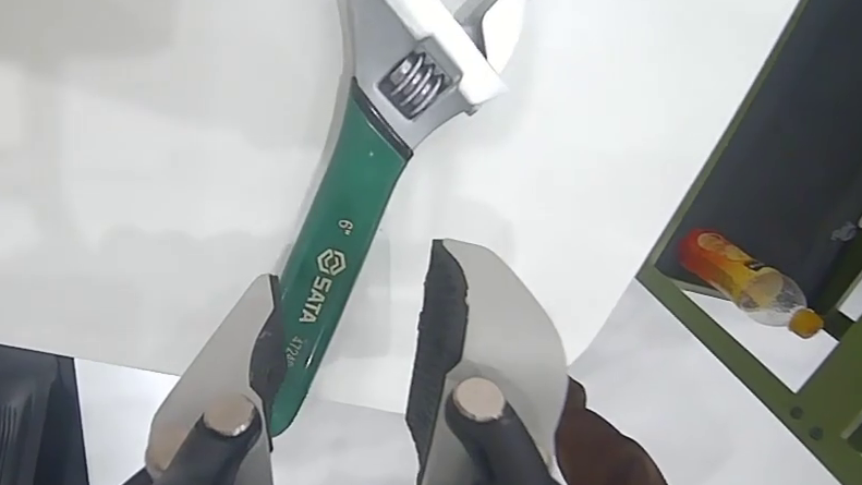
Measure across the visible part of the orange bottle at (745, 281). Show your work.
Actual span ≈ 20.1 cm
Edges: (681, 241), (819, 329)
Apparent span = √((819 - 681)² + (329 - 241)²) = 164 px
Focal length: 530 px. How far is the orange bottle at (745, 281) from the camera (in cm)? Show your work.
Depth = focal length × actual span / apparent span = 530 × 20.1 / 164 = 65.0 cm
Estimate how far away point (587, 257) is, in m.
0.15
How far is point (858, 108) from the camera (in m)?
0.64
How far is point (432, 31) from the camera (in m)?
0.11
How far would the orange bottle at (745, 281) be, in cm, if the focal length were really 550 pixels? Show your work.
Depth = focal length × actual span / apparent span = 550 × 20.1 / 164 = 67.4 cm
